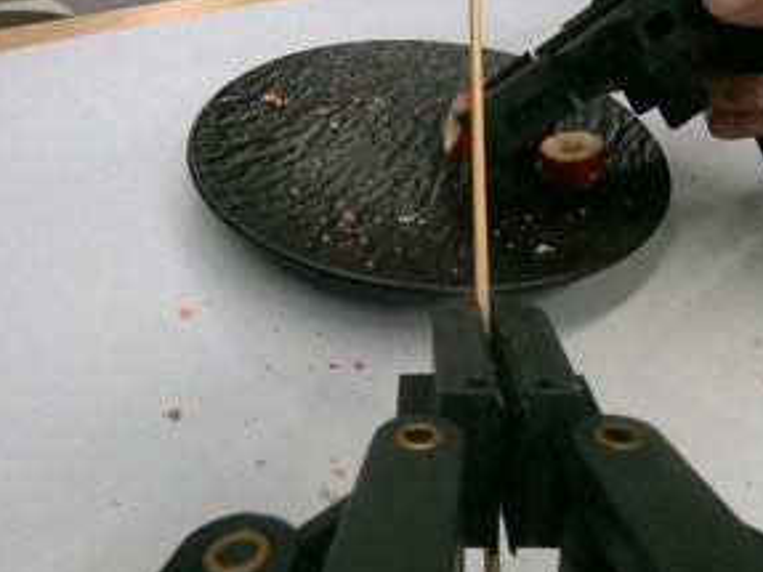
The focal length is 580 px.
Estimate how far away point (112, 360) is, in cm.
18.5
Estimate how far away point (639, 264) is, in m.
0.24
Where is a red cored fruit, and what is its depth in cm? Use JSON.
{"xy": [572, 150], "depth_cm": 25.3}
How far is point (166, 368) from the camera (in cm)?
18.4
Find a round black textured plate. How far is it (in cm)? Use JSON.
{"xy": [325, 174], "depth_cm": 24.9}
